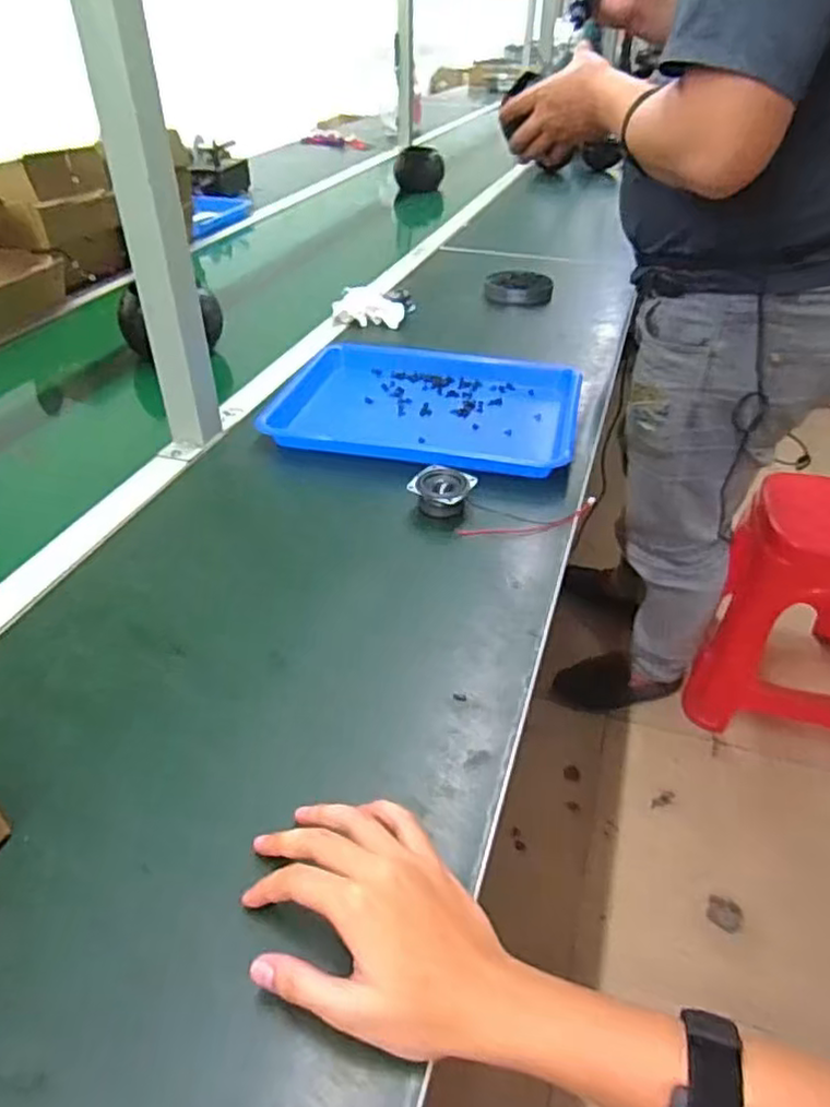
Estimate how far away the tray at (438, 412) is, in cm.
85.6
